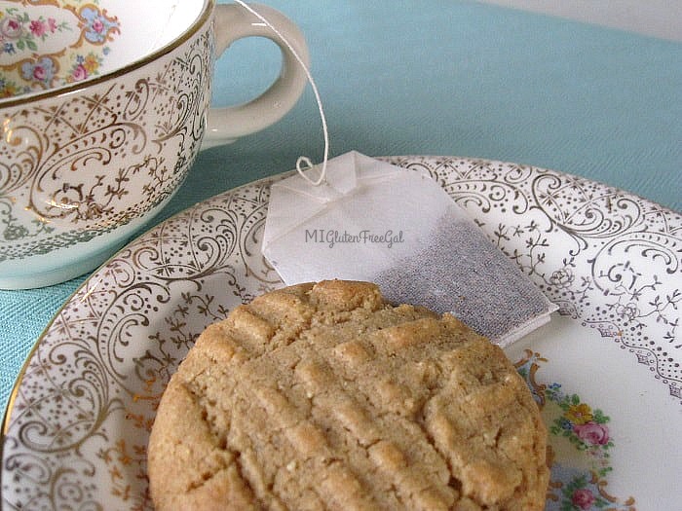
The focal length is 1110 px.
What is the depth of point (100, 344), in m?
0.19
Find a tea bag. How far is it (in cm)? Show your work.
Position in the image: (395, 239)
Edge pixels: (237, 0), (544, 321)
Size in pixels = sqrt((544 - 237)^2 + (321 - 0)^2) = 444 px
Physical size: about 8.8 cm
Depth = focal length * physical size / size in pixels = 1110 * 8.8 / 444 = 22.0 cm
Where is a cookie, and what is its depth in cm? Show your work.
Position in the image: (344, 412)
Edge pixels: (160, 406), (540, 420)
Size in pixels = sqrt((540 - 160)^2 + (420 - 406)^2) = 380 px
Physical size: about 6.0 cm
Depth = focal length * physical size / size in pixels = 1110 * 6.0 / 380 = 17.5 cm
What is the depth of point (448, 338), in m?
0.19
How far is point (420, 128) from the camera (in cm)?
27.7
